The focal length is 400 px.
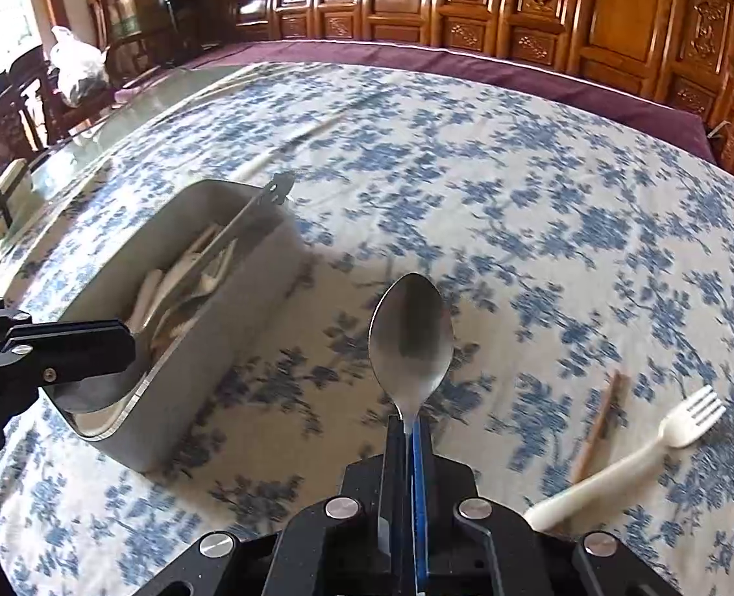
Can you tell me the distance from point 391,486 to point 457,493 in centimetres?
1.5

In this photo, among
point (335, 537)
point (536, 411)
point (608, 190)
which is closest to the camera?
point (335, 537)

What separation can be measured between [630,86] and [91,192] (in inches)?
49.45

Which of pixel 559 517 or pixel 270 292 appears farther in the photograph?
pixel 270 292

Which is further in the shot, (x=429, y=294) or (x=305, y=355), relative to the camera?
(x=305, y=355)

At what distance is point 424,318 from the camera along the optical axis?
5.38 inches

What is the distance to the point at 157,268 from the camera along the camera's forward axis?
0.30 m

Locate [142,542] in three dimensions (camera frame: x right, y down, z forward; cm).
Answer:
(-13.8, 13.9, 17.6)

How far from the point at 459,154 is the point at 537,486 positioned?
0.33m

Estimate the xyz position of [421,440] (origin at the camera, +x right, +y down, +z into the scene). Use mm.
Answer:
(14, 38, 103)

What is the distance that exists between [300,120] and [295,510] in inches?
18.06

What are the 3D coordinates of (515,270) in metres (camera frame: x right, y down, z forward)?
(0.109, -0.021, 0.281)

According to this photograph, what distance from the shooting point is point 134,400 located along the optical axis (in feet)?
0.58

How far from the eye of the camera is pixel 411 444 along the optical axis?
0.346 feet

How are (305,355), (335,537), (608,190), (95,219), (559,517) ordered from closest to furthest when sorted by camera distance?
(335,537)
(559,517)
(305,355)
(608,190)
(95,219)

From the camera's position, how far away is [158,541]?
177mm

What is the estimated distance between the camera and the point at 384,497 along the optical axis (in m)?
0.08

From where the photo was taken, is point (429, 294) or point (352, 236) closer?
point (429, 294)

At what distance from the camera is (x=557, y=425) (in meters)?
0.20

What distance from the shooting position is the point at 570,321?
248 millimetres

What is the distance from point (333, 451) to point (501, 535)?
0.15 meters

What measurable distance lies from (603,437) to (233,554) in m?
0.21

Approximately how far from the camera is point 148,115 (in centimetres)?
63.6
